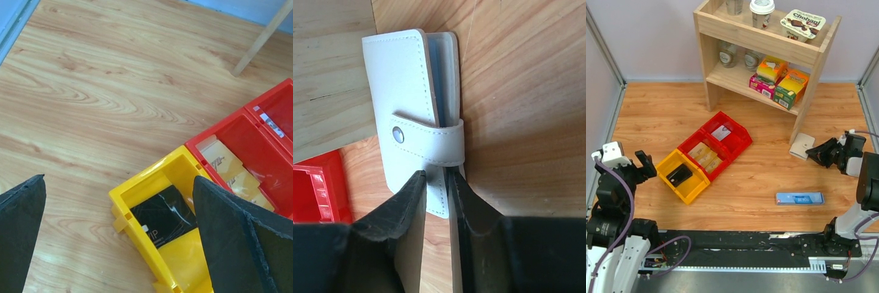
Input: How much distance separates the camera from the yellow bin seen at (178, 259)?
Output: 35.5 centimetres
Input: does the black card seen at (163, 216) exceed 70 centimetres in distance from the camera
Answer yes or no.
Output: no
Input: How far does the black card seen at (163, 216) sit from pixel (72, 146)?
Output: 16.8 centimetres
Input: camera to pixel (148, 251) distance pls
Output: 27.5 centimetres
Input: Tell me the distance from the camera to pixel (284, 125).
Output: 49.1 centimetres
Input: For this image, determine the depth of pixel (273, 163).
Output: 39.6 centimetres
